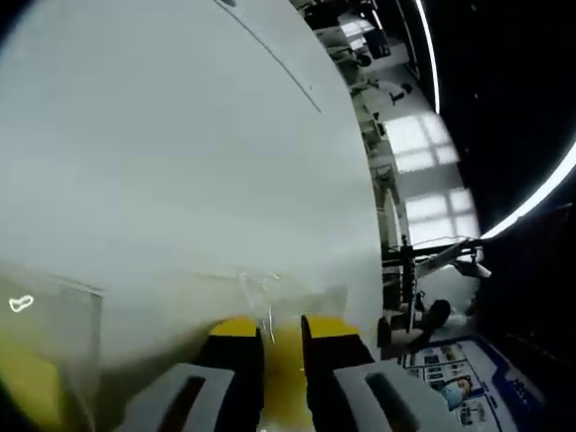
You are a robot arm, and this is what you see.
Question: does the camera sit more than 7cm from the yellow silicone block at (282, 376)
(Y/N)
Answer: Y.

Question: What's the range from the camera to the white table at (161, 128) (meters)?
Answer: 0.088m from the camera.

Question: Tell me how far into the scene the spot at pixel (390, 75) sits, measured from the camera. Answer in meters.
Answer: I'd say 4.551m.

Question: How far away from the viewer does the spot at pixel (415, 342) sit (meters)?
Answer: 1.081m from the camera.

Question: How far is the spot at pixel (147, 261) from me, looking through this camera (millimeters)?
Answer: I'd estimate 75mm.

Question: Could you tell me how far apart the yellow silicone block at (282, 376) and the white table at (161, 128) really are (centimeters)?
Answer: Close to 18.9cm.

